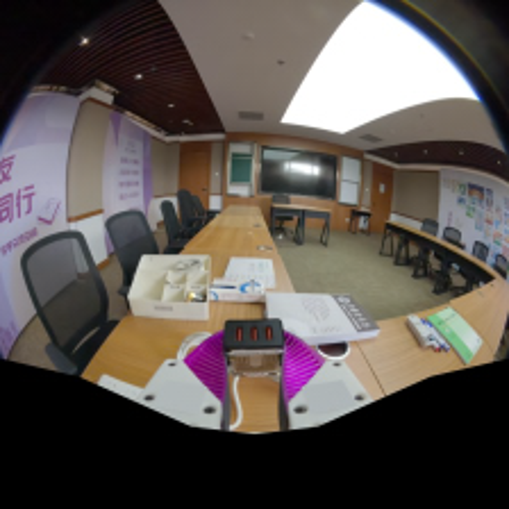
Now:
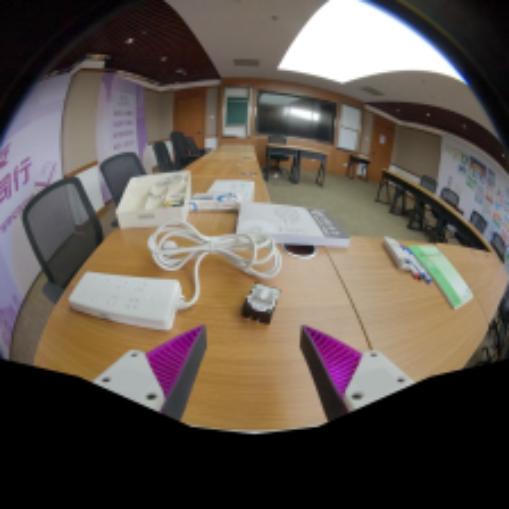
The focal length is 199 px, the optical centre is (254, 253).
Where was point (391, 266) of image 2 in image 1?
[416, 346]
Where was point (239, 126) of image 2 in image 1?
[244, 184]
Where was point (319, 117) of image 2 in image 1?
[319, 171]
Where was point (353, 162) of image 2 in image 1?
[355, 216]
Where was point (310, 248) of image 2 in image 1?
[342, 346]
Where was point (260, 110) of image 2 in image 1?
[263, 167]
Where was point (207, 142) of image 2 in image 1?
[212, 200]
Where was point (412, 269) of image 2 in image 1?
[434, 344]
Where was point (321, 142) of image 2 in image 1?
[323, 198]
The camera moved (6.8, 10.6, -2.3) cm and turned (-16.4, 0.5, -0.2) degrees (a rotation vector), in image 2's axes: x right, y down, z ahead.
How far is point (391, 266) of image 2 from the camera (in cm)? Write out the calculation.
In image 1: (416, 346)
Lens distortion: too large to triangulate
Estimated depth ≈ 41.5 cm
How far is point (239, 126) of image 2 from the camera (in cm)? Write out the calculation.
In image 1: (244, 184)
Lens distortion: too large to triangulate
Estimated depth ≈ 448.8 cm
